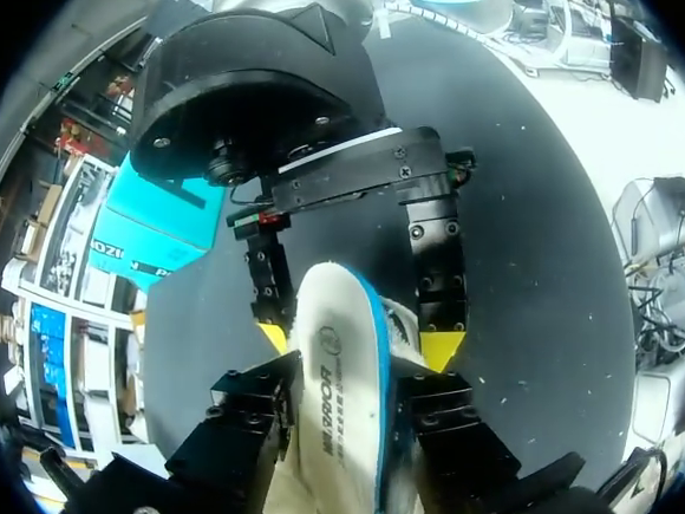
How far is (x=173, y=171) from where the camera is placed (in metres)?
0.07

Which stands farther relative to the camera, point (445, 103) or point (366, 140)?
point (445, 103)

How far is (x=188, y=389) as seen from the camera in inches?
8.96

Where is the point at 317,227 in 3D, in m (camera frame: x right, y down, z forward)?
(-0.020, -0.024, 0.201)

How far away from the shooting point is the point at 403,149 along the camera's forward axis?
79 mm

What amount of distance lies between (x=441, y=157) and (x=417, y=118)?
0.15 meters

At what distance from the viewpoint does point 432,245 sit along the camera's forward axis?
89mm

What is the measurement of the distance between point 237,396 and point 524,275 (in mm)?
153

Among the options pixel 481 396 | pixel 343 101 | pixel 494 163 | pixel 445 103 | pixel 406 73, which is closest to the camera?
pixel 343 101

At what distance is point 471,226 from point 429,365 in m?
0.09

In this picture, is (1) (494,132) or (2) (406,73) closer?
(1) (494,132)

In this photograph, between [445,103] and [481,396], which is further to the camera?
[445,103]

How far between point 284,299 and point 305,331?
0.089ft

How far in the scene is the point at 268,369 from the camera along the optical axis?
0.09 metres

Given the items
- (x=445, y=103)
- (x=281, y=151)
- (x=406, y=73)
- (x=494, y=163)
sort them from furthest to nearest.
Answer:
(x=406, y=73) > (x=445, y=103) > (x=494, y=163) > (x=281, y=151)

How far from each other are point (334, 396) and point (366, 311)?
4.0cm

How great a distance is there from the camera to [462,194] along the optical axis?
15.0cm

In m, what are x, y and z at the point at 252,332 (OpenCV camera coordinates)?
(-0.079, 0.066, 0.201)

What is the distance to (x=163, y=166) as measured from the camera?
0.204 feet

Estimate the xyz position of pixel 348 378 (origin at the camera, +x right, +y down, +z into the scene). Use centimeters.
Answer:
(0.3, 5.0, 9.4)

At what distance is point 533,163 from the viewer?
12.9 centimetres

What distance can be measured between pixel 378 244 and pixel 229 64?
14.3cm

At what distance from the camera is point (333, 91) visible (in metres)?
0.06
